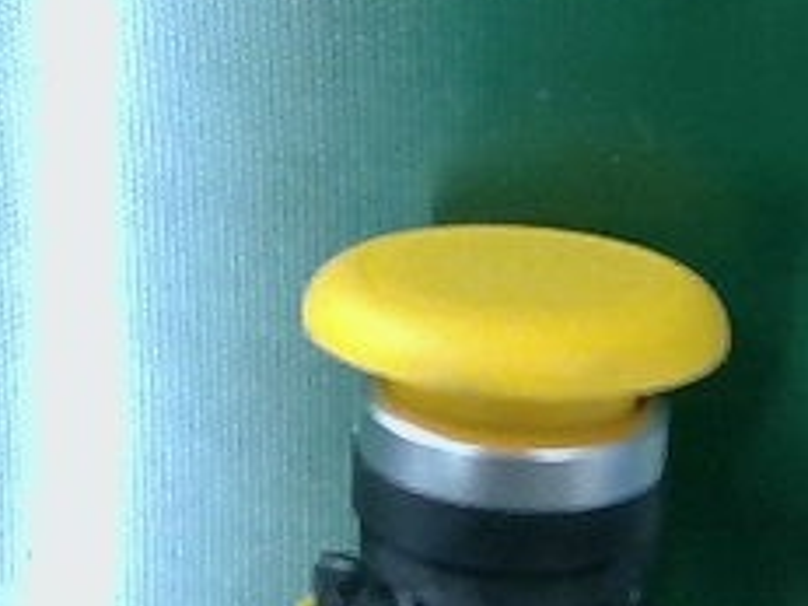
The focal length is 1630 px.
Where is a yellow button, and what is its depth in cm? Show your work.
Pixel: (498, 331)
Edge pixels: (309, 336), (725, 336)
Span in the image = 725 − 309 = 416 px
True span ≈ 3.9 cm
Depth = focal length × true span ÷ span in the image = 1630 × 3.9 ÷ 416 = 15.3 cm
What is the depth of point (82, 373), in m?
0.182
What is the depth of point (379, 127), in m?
0.170
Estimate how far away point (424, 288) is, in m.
0.150
